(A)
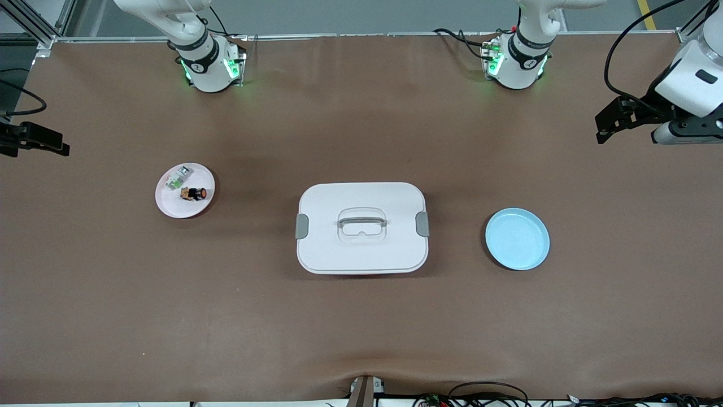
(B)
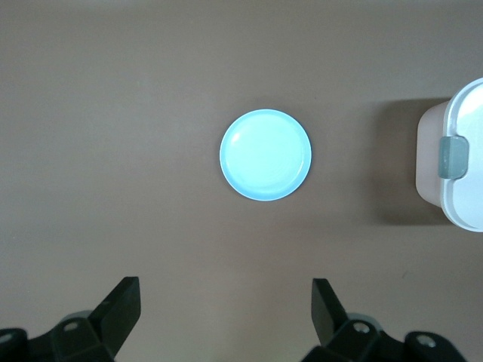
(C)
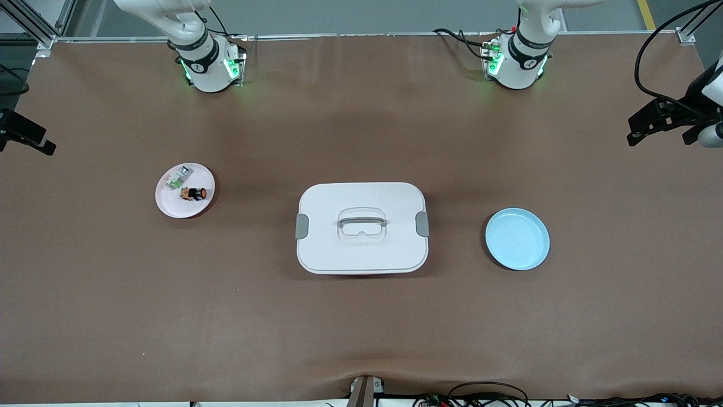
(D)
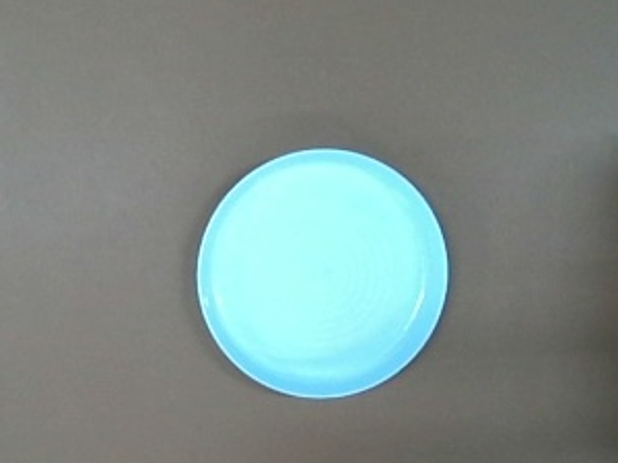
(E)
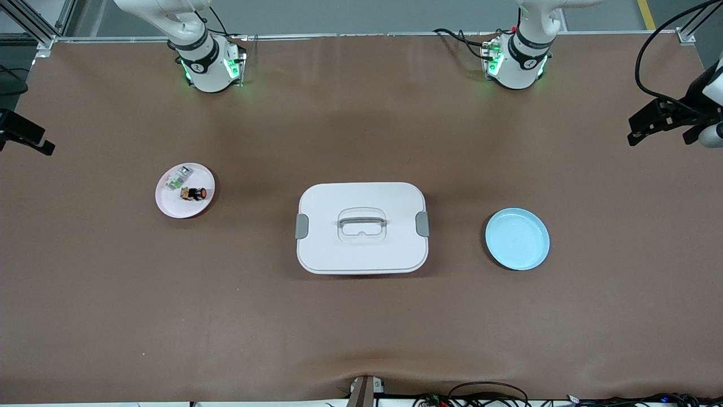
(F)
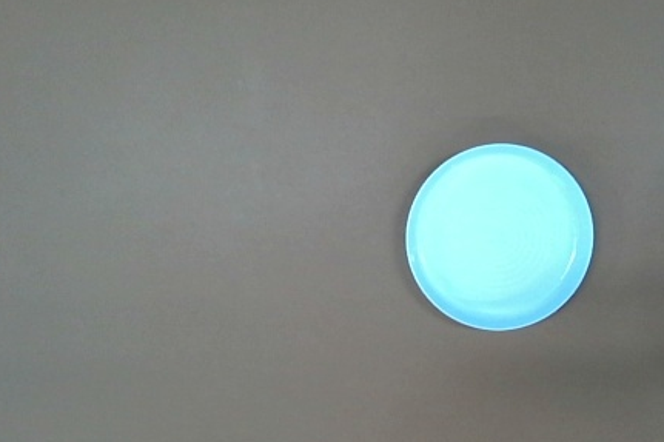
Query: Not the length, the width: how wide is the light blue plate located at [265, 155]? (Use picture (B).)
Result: 18.9 cm
